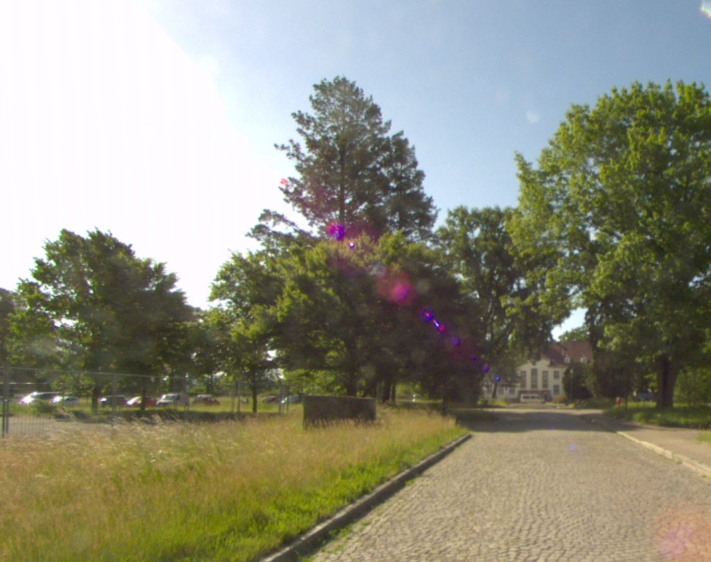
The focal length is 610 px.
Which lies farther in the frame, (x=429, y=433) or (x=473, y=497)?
(x=429, y=433)

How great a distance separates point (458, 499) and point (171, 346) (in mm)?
34746

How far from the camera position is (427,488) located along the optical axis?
10.9 meters

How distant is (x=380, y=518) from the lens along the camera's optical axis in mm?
8518

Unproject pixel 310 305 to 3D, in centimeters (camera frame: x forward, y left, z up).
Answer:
(3388, 199, -141)

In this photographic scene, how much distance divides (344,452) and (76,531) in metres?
7.46

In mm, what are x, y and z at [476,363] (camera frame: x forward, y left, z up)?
(36066, -7311, -4848)

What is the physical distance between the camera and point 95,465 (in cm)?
791

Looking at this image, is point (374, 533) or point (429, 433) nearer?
point (374, 533)

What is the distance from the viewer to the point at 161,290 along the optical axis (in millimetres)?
41363

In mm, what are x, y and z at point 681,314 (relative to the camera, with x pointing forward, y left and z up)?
(24585, -14352, -1186)

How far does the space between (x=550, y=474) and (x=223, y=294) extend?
106 feet

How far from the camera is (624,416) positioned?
104 ft

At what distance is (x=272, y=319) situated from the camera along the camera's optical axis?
3580 centimetres

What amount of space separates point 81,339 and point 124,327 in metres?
4.79

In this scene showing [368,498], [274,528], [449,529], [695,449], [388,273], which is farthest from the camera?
[388,273]

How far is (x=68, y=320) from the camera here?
4517 cm

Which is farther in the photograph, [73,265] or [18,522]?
[73,265]

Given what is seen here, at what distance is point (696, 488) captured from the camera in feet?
30.8

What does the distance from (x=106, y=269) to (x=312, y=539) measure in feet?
123

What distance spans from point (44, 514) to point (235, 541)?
175 cm

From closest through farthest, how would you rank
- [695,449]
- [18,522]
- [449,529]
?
[18,522] → [449,529] → [695,449]

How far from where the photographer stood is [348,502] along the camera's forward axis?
8.68 meters
